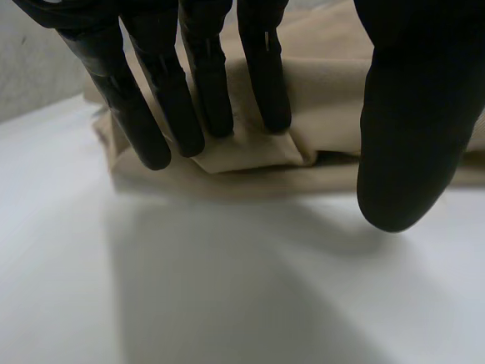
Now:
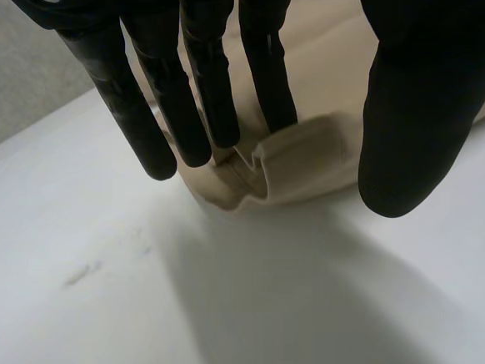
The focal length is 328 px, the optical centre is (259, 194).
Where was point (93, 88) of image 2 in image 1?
[41, 108]
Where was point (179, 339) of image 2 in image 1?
out of view
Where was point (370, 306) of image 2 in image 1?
out of view
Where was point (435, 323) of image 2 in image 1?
out of view
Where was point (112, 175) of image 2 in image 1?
out of view
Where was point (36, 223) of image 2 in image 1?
out of view
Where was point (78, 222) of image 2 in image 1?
out of view
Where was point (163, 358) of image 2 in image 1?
out of view
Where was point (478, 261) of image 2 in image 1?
out of view
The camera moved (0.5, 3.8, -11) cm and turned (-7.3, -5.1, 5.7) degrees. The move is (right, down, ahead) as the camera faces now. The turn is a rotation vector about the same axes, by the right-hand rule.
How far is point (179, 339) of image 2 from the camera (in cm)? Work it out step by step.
Same point in image 1: out of view, so can't triangulate
Depth ~ 15.3 cm
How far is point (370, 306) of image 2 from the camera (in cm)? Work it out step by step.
Same point in image 1: out of view, so can't triangulate
Depth ~ 13.4 cm
